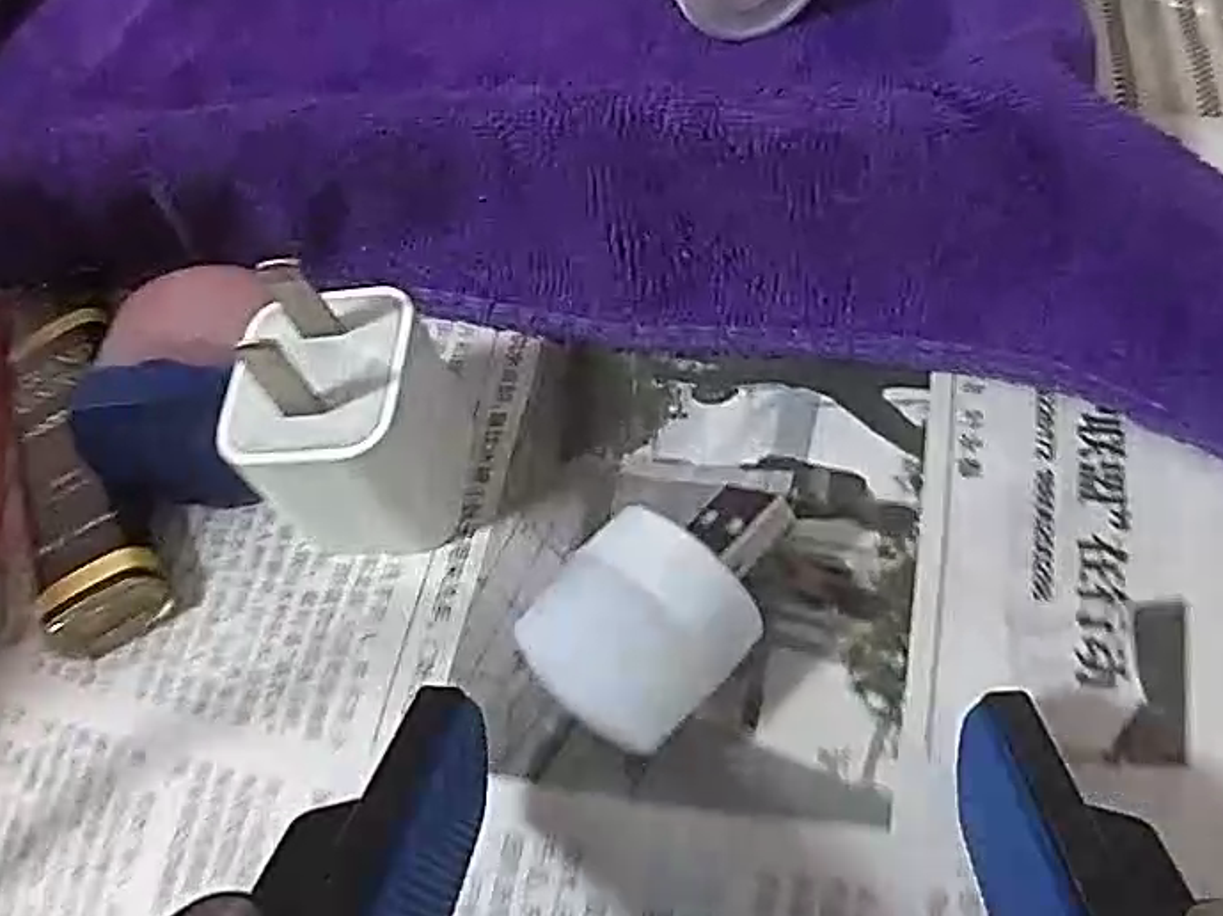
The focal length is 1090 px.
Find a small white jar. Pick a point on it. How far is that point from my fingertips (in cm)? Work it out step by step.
Where the fingertips would meet: at (730, 738), depth ≈ 12.9 cm
Small white jar: at (639, 625), depth ≈ 12.1 cm
Forward = object depth − fingertip depth = 12.1 − 12.9 = -0.8 cm
Right of the fingertips ≈ -1.0 cm
Down from the fingertips ≈ -1.5 cm
Total distance = √(forward² + right² + down²) = √((-0.8)² + (-1.0)² + (-1.5)²) = 2.0 cm
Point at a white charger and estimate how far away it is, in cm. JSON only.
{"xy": [347, 439], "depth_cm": 13.2}
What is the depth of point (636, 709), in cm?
12.1
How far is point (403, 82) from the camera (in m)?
0.20
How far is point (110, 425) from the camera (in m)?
0.15
